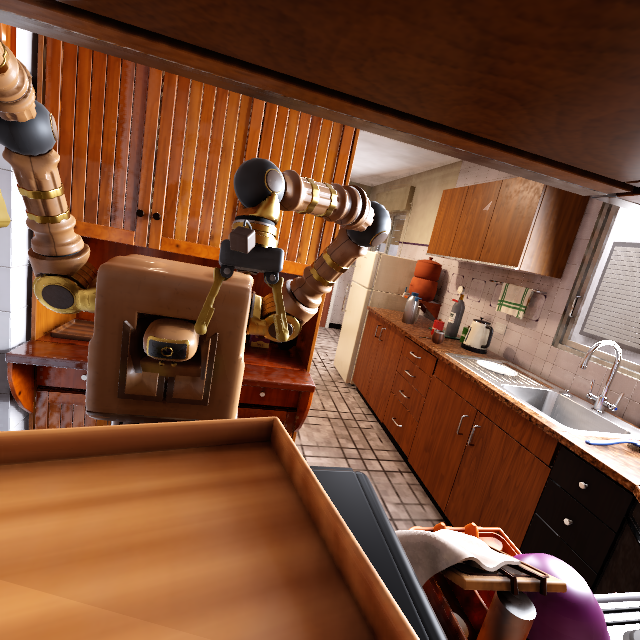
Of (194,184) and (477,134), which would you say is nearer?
(477,134)

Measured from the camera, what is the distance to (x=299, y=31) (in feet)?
0.399

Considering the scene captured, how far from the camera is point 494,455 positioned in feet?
5.668

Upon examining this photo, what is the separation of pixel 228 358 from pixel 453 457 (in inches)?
66.91

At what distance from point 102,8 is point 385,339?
3.062 metres

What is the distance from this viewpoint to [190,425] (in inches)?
13.56

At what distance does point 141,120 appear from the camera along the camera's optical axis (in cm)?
119.4

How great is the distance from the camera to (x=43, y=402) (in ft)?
4.443

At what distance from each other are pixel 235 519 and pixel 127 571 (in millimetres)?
78

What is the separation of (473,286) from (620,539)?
6.874 feet

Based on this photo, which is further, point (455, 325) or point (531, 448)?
point (455, 325)

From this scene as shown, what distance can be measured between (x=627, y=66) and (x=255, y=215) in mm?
423

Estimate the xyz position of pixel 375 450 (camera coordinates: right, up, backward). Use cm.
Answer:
(42.5, -100.0, -271.0)

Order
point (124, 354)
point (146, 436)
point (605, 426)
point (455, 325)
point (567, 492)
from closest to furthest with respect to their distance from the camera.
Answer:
1. point (146, 436)
2. point (124, 354)
3. point (567, 492)
4. point (605, 426)
5. point (455, 325)

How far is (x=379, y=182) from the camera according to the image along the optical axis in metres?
5.324

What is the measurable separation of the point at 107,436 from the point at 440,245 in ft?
9.734

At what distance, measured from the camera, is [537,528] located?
1.452 metres

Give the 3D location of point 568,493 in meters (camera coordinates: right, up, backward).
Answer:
(0.952, -0.665, -1.355)

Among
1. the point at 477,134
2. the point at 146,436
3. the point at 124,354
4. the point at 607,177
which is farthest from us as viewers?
the point at 124,354

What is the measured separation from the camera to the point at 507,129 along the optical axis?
0.166 meters

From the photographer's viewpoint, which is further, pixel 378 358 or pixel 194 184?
pixel 378 358

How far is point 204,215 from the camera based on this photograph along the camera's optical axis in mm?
1309

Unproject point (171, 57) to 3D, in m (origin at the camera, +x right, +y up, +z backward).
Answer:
(-0.067, 0.118, -0.159)
